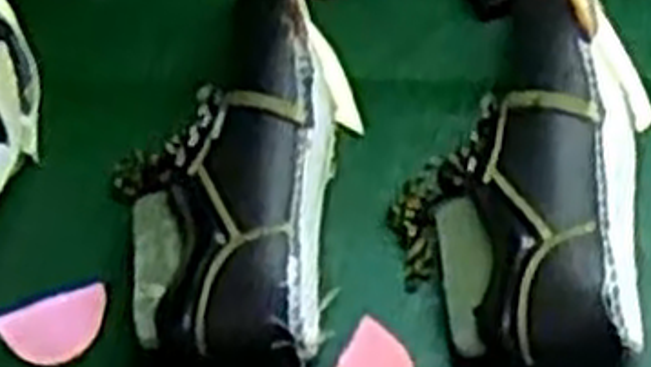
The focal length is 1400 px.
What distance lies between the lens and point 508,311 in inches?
32.23

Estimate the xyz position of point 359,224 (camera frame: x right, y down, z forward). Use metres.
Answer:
(0.022, 0.026, 0.906)

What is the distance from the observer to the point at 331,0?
0.995 m

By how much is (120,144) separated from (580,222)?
13.59 inches

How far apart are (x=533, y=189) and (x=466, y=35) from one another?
198 millimetres

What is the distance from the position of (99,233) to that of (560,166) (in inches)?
12.69

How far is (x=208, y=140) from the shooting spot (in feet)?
2.864

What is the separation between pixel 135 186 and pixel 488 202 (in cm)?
23.9

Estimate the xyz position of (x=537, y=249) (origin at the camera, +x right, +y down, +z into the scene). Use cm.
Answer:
(12.4, 3.9, 81.1)

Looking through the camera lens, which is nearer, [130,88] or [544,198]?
[544,198]

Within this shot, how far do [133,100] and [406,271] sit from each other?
243 millimetres

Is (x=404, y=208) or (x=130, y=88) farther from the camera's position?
(x=130, y=88)

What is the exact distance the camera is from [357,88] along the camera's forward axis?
3.191 feet

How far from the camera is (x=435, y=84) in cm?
95.9

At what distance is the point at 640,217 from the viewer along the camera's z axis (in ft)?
2.932

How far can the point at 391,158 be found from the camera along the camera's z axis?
0.936m

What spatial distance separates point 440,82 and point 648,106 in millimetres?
143

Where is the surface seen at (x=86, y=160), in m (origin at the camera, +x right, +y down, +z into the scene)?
(-0.165, -0.016, 0.978)

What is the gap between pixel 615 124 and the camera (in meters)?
0.906

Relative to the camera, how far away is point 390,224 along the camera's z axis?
2.962ft
